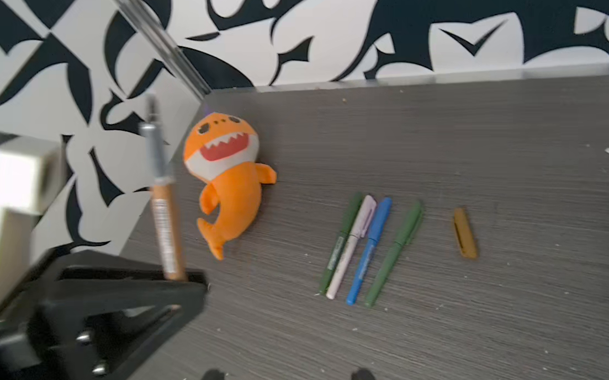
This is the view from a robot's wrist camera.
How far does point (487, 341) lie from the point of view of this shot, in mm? Roughly 384 mm
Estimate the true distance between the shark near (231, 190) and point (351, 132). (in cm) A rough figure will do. Roughly 21 cm
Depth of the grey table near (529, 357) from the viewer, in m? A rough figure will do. Roughly 0.36 m
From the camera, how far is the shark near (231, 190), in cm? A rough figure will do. Roughly 57 cm
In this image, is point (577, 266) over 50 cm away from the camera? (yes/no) No
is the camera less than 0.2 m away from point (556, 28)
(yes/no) No
